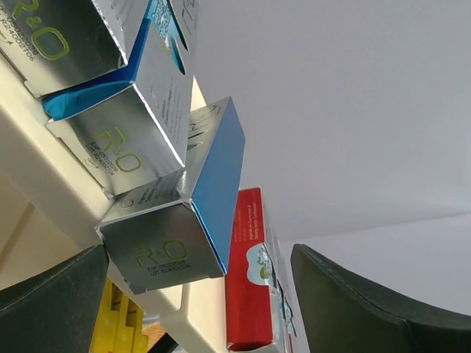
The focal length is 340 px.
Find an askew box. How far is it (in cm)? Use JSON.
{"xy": [254, 298], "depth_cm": 30.6}
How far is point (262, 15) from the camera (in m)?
0.40
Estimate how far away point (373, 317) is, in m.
0.07
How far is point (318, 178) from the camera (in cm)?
69.4
